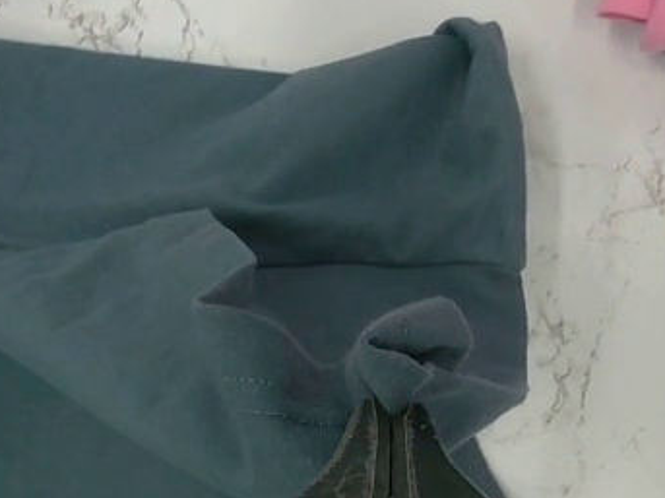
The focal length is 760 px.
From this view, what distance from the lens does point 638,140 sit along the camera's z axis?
12.85 inches

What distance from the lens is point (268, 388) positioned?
179 millimetres

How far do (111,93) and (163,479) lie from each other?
16.3 cm

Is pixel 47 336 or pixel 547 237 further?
pixel 547 237

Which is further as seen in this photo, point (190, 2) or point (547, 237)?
point (190, 2)

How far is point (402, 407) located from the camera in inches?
5.46

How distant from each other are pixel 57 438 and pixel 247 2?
20.1cm

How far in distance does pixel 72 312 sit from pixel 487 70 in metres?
0.183

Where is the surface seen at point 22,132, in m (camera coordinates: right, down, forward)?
(-0.129, -0.048, 0.335)

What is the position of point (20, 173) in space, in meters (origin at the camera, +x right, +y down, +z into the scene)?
(-0.129, -0.031, 0.330)

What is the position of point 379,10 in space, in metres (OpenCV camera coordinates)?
(0.021, -0.105, 0.344)

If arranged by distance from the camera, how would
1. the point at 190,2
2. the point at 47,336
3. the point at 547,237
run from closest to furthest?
the point at 47,336
the point at 547,237
the point at 190,2

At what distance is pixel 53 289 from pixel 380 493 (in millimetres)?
206

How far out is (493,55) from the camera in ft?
1.013

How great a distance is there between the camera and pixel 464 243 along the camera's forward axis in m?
0.303

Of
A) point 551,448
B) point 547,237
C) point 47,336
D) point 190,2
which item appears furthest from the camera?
point 190,2

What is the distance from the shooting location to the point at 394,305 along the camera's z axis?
0.303 meters

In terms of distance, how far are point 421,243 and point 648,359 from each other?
108mm

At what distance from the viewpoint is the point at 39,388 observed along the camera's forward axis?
12.09 inches

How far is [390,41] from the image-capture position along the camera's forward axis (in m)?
0.341

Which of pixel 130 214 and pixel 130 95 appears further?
pixel 130 95

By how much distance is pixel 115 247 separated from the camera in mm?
282

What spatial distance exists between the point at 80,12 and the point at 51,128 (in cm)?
5.4
